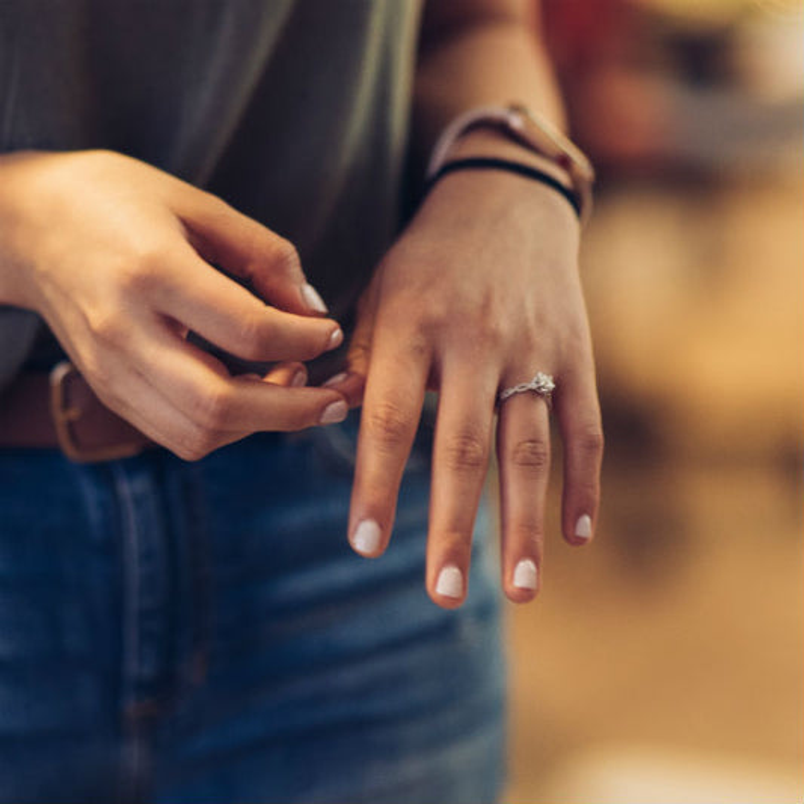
[request] What depth does the camera see the black bracelet at 504,166 at in m? Leave out the unit.
[reply] 0.612
[request] Judging by depth only, is the spot at 151,302 nearer to the viewer than the belt buckle at 74,415? Write 1 for yes and 0 for no.
[reply] 1
[request] The spot at 414,527 vs the spot at 462,240: is the first one farther from the camera? Write 1 for yes and 0 for no.
[reply] 1
[request] From where this photo was taken, how far away is the bracelet at 525,138 in m? Leave out the unit.
[reply] 0.634
[request] From where this photo was taken, how far away is the spot at 359,107 in m? Leave out the unit.
[reply] 0.647
[request] how far between the bracelet at 525,138 and the belt buckle at 74,415
Measure in m. Leave out the unit.
[reply] 0.229
